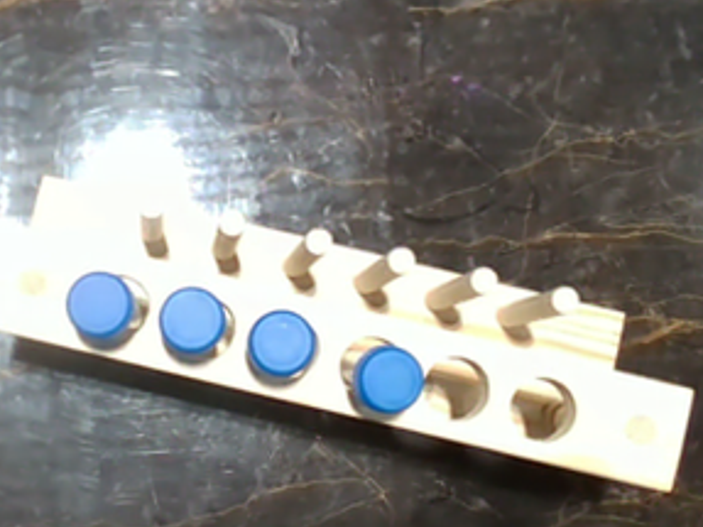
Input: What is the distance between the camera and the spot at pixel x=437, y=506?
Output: 17.7 in
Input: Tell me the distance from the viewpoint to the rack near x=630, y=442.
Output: 15.7 in
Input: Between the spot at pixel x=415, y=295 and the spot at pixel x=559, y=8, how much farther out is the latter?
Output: 3.0 in
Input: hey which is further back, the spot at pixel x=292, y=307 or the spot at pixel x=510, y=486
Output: the spot at pixel x=510, y=486
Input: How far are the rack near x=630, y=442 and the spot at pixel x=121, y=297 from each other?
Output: 7.2 in
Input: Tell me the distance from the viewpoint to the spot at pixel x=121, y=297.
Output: 14.4 in
